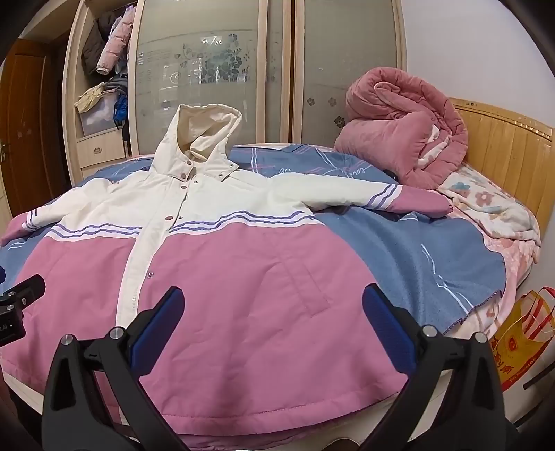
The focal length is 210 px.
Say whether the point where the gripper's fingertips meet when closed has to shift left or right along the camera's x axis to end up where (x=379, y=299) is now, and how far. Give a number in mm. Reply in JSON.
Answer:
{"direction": "right", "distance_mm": 51}

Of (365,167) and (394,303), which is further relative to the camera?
(365,167)

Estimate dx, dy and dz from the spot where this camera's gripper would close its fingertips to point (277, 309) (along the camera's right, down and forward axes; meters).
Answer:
(0.002, 0.044, 0.067)

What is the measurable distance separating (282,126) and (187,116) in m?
0.720

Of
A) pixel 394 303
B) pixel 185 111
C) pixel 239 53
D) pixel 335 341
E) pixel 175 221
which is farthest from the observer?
pixel 239 53

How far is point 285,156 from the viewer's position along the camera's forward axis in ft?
2.888

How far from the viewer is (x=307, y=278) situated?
22.6 centimetres

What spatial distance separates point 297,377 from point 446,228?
431 millimetres

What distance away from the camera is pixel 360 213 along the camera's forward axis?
14.82 inches

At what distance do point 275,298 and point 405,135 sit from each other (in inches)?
30.44

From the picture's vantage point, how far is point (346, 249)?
0.271 meters

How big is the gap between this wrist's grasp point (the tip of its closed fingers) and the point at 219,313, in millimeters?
92

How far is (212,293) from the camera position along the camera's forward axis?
0.667 feet

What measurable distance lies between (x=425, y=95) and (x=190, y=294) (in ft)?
3.640

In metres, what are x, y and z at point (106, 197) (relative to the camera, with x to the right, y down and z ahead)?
(-0.390, -0.067, 0.378)

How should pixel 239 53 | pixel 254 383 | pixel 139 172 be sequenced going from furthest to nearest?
1. pixel 239 53
2. pixel 139 172
3. pixel 254 383

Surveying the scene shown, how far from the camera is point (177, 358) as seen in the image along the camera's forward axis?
14.8cm

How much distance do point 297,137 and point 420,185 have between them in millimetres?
808

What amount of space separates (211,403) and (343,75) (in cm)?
151.4

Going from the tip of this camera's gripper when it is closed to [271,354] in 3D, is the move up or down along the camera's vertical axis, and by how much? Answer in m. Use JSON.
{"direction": "down", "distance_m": 0.075}

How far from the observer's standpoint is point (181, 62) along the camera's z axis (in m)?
0.851

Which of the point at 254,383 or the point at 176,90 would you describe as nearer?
the point at 254,383

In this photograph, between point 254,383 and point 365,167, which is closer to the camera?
point 254,383

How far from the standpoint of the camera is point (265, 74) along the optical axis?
0.986 meters

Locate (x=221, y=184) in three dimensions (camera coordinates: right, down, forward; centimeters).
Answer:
(-13.0, -10.2, 50.7)

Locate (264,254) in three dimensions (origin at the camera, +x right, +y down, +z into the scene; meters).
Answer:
(-0.013, 0.034, 0.255)

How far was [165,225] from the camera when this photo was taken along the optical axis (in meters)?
0.332
